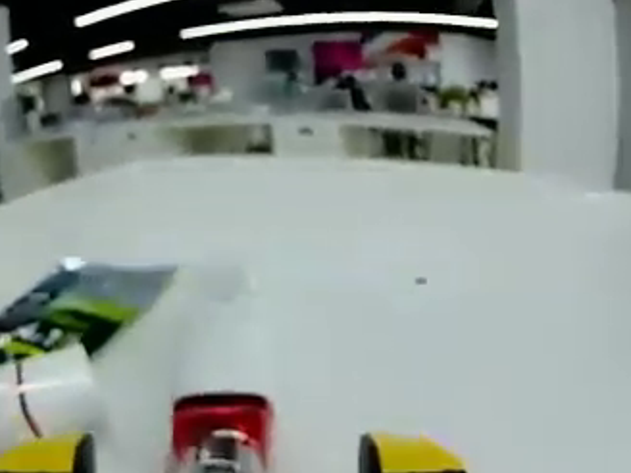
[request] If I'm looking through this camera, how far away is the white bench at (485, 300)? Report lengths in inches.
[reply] 11.5in
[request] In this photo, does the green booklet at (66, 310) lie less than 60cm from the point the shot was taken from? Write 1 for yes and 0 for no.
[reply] 1
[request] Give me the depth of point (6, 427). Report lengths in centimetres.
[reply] 12.1cm
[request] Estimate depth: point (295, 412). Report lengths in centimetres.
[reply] 18.4cm
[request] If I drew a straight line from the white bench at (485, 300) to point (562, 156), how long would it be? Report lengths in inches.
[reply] 90.6in
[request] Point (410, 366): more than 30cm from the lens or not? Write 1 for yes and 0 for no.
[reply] 0
